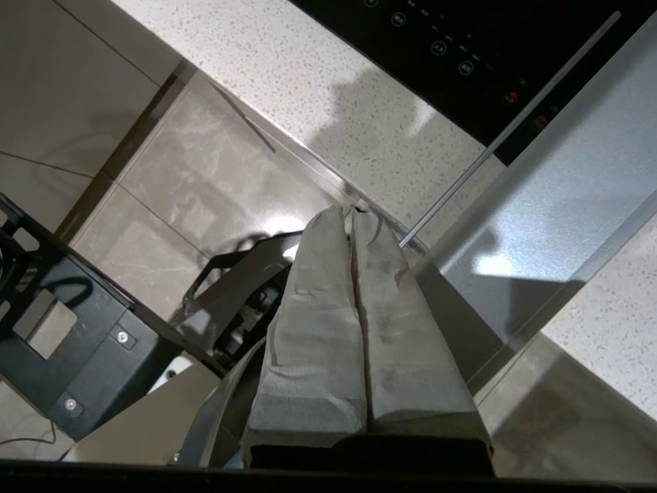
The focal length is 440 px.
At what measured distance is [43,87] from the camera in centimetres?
88.3

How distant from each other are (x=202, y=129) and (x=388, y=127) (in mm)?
947

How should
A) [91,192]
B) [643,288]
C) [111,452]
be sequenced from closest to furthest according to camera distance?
1. [111,452]
2. [643,288]
3. [91,192]

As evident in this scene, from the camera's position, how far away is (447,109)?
1.264ft

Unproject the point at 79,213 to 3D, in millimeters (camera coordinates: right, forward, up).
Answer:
(-702, 1187, 93)

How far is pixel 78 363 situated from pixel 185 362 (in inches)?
4.37

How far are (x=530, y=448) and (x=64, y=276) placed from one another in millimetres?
1152

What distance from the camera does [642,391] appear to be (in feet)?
1.203

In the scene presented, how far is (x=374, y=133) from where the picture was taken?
1.304 ft

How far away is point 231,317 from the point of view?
38.19 inches

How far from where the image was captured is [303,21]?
405 millimetres

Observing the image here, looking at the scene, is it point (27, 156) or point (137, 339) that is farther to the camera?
point (27, 156)

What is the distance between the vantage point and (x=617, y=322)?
370 mm

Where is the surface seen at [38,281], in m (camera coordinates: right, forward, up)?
(-0.298, 0.429, -0.036)

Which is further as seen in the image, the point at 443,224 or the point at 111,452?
the point at 443,224

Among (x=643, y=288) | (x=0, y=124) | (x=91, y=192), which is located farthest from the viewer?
(x=91, y=192)

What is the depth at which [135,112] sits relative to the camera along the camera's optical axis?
3.794ft

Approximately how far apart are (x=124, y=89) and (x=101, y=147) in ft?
0.536

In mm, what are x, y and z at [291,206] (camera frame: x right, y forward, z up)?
(-102, 1193, 109)

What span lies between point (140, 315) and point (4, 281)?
13.6 cm

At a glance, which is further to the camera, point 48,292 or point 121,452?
point 48,292

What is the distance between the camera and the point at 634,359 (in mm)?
368

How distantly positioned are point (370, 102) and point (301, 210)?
31.54 inches
